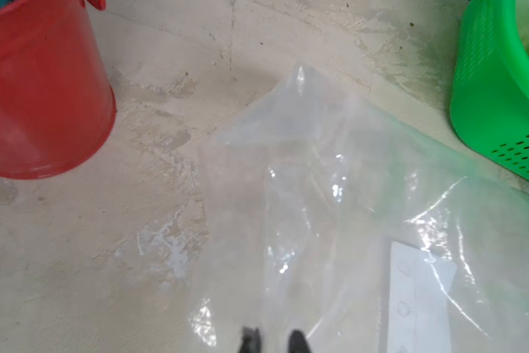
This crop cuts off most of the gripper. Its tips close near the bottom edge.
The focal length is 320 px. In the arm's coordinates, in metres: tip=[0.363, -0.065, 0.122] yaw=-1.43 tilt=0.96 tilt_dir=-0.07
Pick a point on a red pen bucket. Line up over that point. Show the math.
Red pen bucket: pixel (8, 84)
Going straight down, the gripper lands at: (226, 340)
Gap right in the picture ≈ -0.103 m
Gap up in the picture ≈ 0.085 m
Picture right, in the arm's axes = (cos(yaw), sin(yaw)) = (cos(-1.43), sin(-1.43)) = (0.140, -0.990)
Picture up, in the arm's axes = (-sin(yaw), cos(yaw)) = (0.990, 0.140)
Move = gap right × picture right + gap up × picture up = -0.103 × (0.140, -0.990) + 0.085 × (0.990, 0.140) = (0.070, 0.114) m
Goal = tip + move = (0.363, -0.065) + (0.070, 0.114) = (0.433, 0.049) m
Length of the move = √(0.070² + 0.114²) = 0.134 m
Lined up already (within 0.02 m)? 0.134 ≥ 0.02, so no
